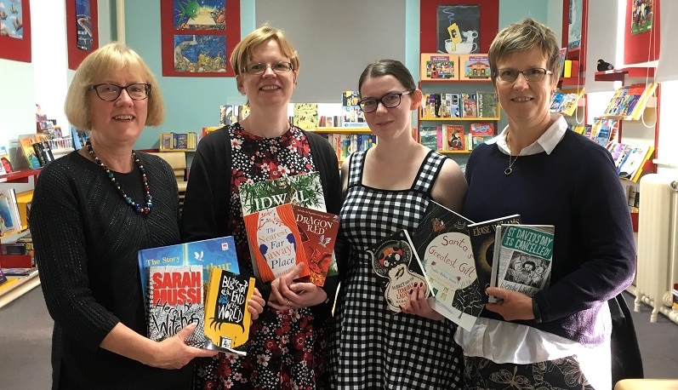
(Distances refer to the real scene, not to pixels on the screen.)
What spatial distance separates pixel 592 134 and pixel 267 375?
5.55m

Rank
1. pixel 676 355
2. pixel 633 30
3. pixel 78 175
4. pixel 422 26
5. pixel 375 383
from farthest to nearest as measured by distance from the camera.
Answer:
pixel 422 26
pixel 633 30
pixel 676 355
pixel 375 383
pixel 78 175

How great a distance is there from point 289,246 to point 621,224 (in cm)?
95

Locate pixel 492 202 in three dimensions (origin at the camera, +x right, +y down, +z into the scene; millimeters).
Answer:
(452, 21, 1797)

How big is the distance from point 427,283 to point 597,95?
582 cm

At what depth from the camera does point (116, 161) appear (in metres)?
1.71

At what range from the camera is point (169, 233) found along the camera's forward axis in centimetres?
176

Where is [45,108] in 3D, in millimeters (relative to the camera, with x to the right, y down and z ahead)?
(-3505, -1031, 7305)

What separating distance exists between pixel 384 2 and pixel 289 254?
7.71m

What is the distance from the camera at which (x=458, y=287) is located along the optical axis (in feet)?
5.79

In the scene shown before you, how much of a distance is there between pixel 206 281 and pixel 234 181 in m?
0.44

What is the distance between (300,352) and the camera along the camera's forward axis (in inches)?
80.1

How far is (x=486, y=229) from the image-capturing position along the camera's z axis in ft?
5.59

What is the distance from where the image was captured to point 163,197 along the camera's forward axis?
179cm

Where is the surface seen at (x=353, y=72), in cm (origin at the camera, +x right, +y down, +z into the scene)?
(21, -180, 904)

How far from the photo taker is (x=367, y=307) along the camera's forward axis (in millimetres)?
2012

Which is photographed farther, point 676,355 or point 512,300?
point 676,355

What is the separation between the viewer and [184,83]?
9.28m

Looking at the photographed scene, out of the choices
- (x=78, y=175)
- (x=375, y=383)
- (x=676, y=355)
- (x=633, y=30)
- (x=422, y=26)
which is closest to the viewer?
(x=78, y=175)

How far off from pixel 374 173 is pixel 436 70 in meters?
6.81

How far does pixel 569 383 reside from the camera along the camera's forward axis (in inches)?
67.3

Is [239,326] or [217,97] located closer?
[239,326]

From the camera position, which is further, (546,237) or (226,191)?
(226,191)
